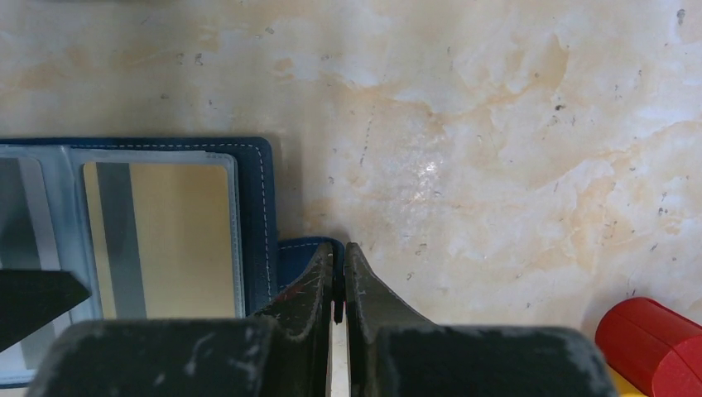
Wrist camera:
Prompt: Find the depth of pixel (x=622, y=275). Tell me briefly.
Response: Maybe 170mm.

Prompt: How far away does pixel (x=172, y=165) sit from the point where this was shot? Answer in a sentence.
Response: The depth is 130mm.

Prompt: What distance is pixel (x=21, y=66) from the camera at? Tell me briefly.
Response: Roughly 127mm from the viewpoint.

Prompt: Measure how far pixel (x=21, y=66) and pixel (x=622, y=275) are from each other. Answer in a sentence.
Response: It comes to 266mm.

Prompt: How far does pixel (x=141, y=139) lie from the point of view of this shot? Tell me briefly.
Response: 132mm.

